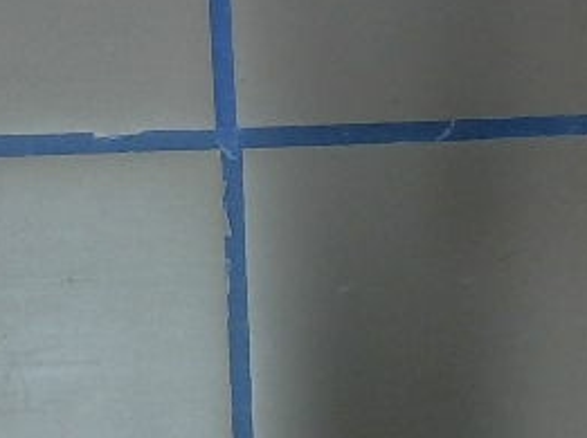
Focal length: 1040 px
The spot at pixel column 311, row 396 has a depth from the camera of 50.4 cm.
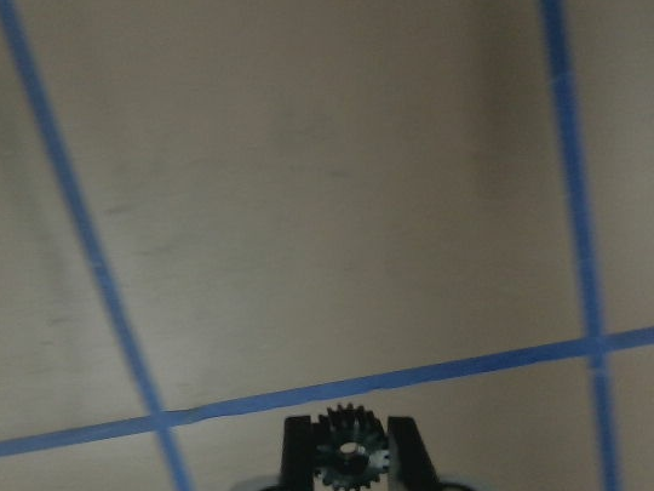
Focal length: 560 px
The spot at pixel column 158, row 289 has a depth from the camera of 29.0 cm.
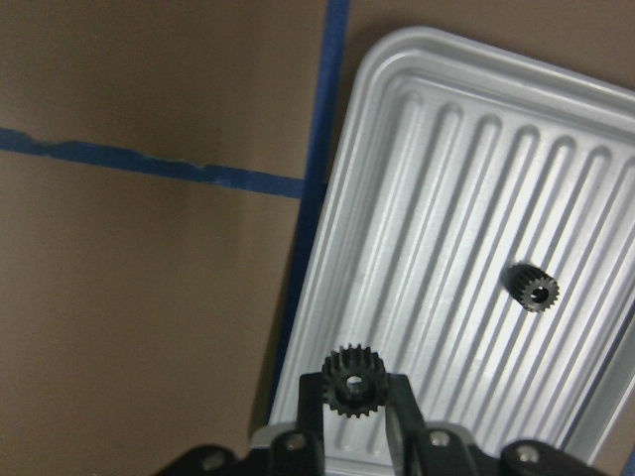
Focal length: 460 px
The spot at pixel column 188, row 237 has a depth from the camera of 23.0 cm.
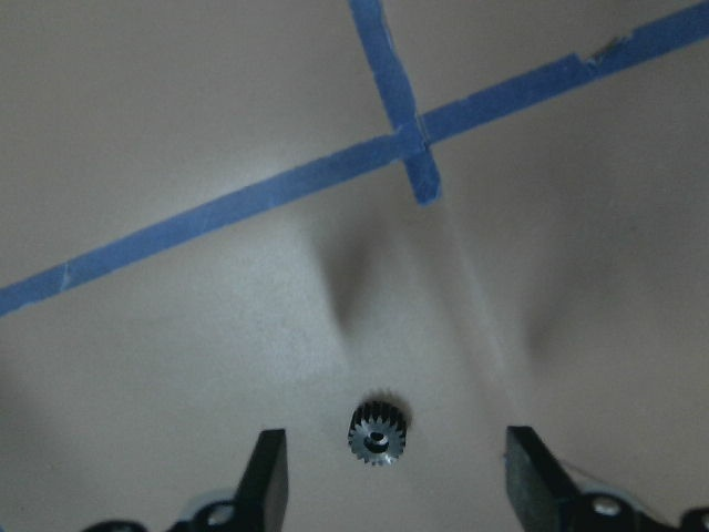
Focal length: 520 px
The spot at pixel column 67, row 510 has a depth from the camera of 23.1 cm.
